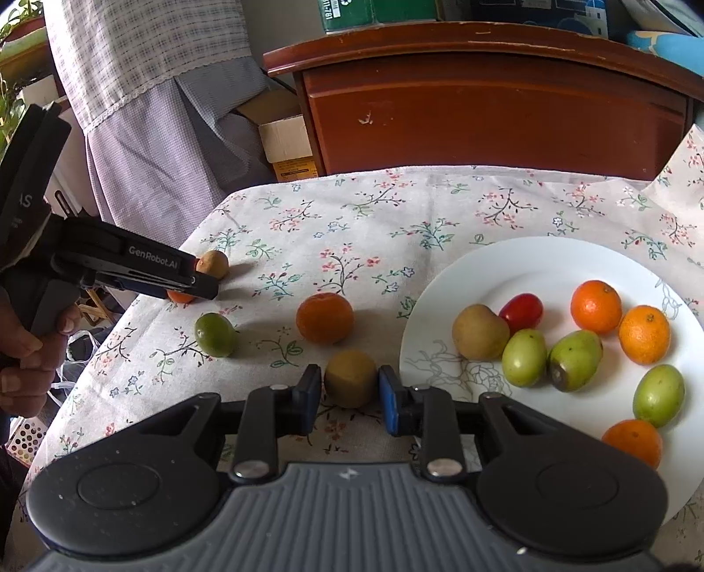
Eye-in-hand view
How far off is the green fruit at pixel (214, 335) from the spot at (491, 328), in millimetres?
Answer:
That's roughly 160mm.
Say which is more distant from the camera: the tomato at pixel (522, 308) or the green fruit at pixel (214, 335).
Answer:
I'd go with the green fruit.
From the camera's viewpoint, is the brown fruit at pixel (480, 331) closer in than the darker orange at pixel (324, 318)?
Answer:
yes
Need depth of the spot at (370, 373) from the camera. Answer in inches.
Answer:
Estimated at 5.5in.
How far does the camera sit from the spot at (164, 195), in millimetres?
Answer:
Depth: 489mm.
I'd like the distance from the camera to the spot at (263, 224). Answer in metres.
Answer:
0.330m from the camera.
